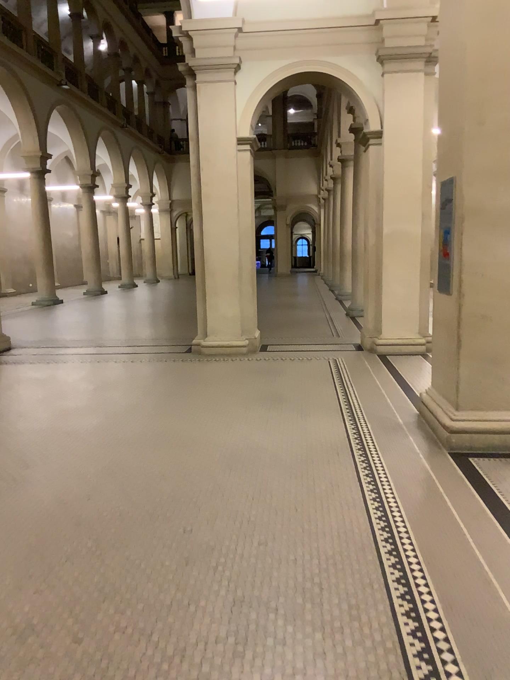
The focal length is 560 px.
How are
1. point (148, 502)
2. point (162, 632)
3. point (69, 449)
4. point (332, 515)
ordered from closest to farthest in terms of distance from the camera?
point (162, 632), point (332, 515), point (148, 502), point (69, 449)

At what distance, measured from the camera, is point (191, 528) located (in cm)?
320

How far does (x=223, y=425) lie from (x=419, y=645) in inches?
114

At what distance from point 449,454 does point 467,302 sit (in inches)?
44.9

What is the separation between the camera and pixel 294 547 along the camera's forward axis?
2.98 m

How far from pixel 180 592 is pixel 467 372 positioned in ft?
9.04

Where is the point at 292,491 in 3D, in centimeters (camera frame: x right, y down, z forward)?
(25, 103, 366)

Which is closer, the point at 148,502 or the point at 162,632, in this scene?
the point at 162,632

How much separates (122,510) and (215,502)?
0.57 meters

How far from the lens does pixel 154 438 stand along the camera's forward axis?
464 centimetres

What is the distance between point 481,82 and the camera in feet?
13.2

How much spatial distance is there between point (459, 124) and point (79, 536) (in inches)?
153

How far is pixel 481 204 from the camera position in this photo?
4051mm

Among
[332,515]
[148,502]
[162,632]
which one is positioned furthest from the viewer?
[148,502]

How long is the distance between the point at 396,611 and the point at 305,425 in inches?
99.2

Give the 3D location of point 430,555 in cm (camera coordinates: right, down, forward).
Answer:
(89, 113, 285)

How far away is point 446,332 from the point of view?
14.3ft

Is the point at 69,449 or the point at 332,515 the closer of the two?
the point at 332,515

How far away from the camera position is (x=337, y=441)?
178 inches

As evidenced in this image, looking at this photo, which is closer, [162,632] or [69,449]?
[162,632]

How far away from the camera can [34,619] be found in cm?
243

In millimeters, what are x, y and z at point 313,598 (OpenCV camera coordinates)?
(268, 1193, 2539)

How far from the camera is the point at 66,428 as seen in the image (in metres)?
4.88
